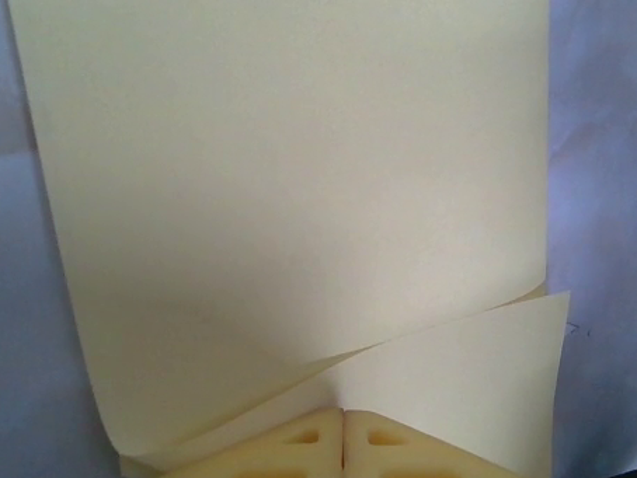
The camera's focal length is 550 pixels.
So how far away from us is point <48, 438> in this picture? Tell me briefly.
About 6.8 cm from the camera.
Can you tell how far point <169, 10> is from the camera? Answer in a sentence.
I'd say 7.0 cm.
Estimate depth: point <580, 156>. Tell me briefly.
Around 13.3 cm.
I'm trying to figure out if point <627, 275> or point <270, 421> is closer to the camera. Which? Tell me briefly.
Point <270, 421>, I think.
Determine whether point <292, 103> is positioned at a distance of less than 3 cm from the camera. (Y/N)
N
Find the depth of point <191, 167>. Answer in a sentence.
Its depth is about 7.4 cm.
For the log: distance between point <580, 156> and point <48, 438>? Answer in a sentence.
I get 12.5 cm.
